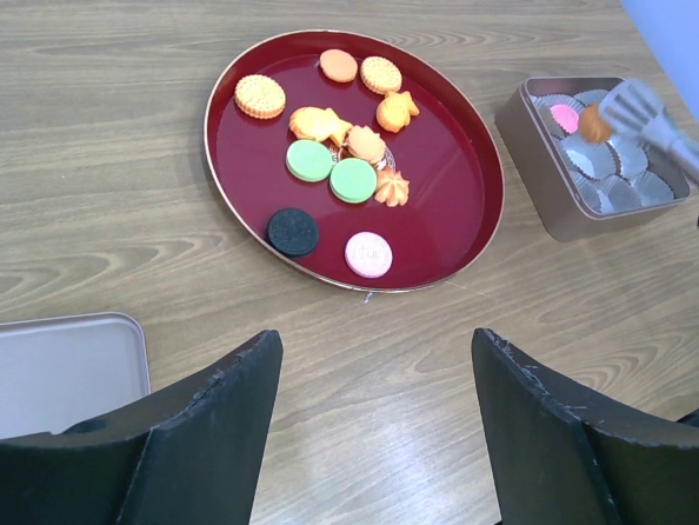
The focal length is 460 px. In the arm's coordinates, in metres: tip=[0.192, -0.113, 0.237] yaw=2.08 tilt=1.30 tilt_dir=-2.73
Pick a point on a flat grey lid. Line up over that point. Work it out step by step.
Flat grey lid: at (65, 367)
Where the gripper would land: (286, 423)
Gap right in the image ≈ -0.153 m
Gap up in the image ≈ 0.032 m
Image right, in the arm's axes = (cos(yaw), sin(yaw)) = (cos(2.08), sin(2.08)) = (-0.487, 0.873)
Image up, in the arm's axes = (-sin(yaw), cos(yaw)) = (-0.873, -0.487)
Move = gap right × image right + gap up × image up = -0.153 × (-0.487, 0.873) + 0.032 × (-0.873, -0.487) = (0.047, -0.149) m
Goal = tip + move = (0.192, -0.113) + (0.047, -0.149) = (0.239, -0.262) m
Length of the move = √(0.047² + (-0.149)²) = 0.156 m
Already lined up (within 0.02 m)? 0.156 ≥ 0.02, so no
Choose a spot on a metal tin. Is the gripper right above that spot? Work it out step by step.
Metal tin: at (536, 160)
Where the gripper would land: (286, 423)
Gap right in the image ≈ 0.253 m
Gap up in the image ≈ 0.286 m
Image right, in the arm's axes = (cos(yaw), sin(yaw)) = (cos(2.08), sin(2.08)) = (-0.487, 0.873)
Image up, in the arm's axes = (-sin(yaw), cos(yaw)) = (-0.873, -0.487)
Move = gap right × image right + gap up × image up = 0.253 × (-0.487, 0.873) + 0.286 × (-0.873, -0.487) = (-0.373, 0.082) m
Goal = tip + move = (0.192, -0.113) + (-0.373, 0.082) = (-0.181, -0.031) m
Length of the move = √((-0.373)² + 0.082²) = 0.382 m
Lined up (within 0.02 m)? 0.382 ≥ 0.02, so no
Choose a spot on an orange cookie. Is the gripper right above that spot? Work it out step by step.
Orange cookie: at (594, 124)
Where the gripper would land: (286, 423)
Gap right in the image ≈ 0.270 m
Gap up in the image ≈ 0.281 m
Image right, in the arm's axes = (cos(yaw), sin(yaw)) = (cos(2.08), sin(2.08)) = (-0.487, 0.873)
Image up, in the arm's axes = (-sin(yaw), cos(yaw)) = (-0.873, -0.487)
Move = gap right × image right + gap up × image up = 0.270 × (-0.487, 0.873) + 0.281 × (-0.873, -0.487) = (-0.377, 0.099) m
Goal = tip + move = (0.192, -0.113) + (-0.377, 0.099) = (-0.185, -0.014) m
Length of the move = √((-0.377)² + 0.099²) = 0.390 m
Lined up (within 0.02 m)? 0.390 ≥ 0.02, so no
